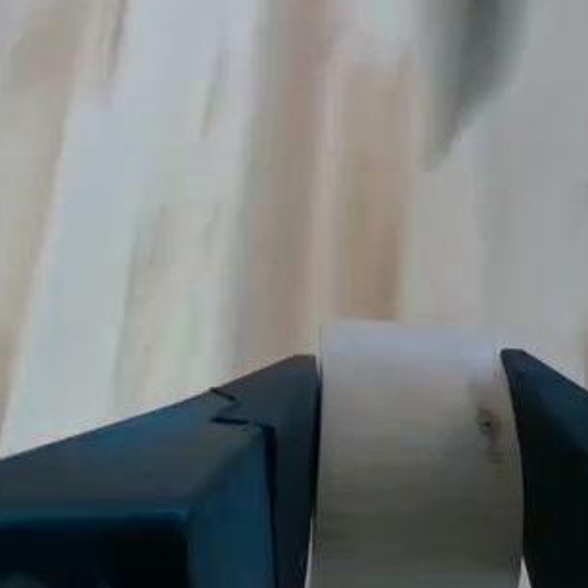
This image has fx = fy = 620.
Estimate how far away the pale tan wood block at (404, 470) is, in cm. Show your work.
Physical size ≈ 2.8 cm
Opposite edges: (319, 467), (522, 476)
Apparent size = √((522 − 319)² + (476 − 467)²) = 203 px
Distance = focal length × physical size ÷ apparent size = 620 × 2.8 ÷ 203 = 8.6 cm
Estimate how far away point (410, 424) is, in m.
0.09
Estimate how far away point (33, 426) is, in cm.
27.1
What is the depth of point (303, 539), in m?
0.09
